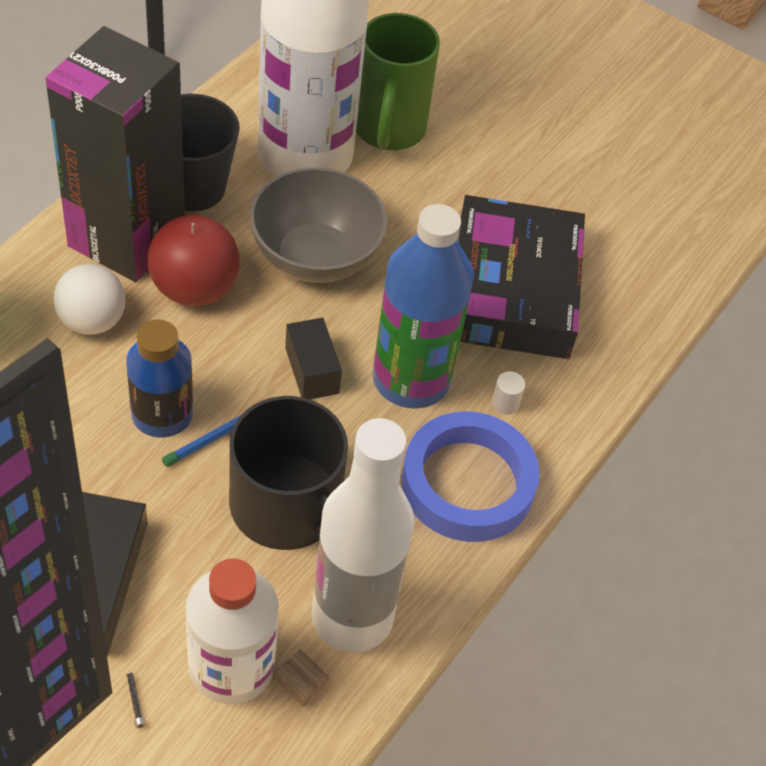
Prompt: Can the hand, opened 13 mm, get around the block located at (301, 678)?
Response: no

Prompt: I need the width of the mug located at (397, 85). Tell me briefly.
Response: 64 mm or so.

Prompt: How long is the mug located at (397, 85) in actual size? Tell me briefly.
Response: 121 mm end to end.

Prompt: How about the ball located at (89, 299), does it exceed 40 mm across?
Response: yes

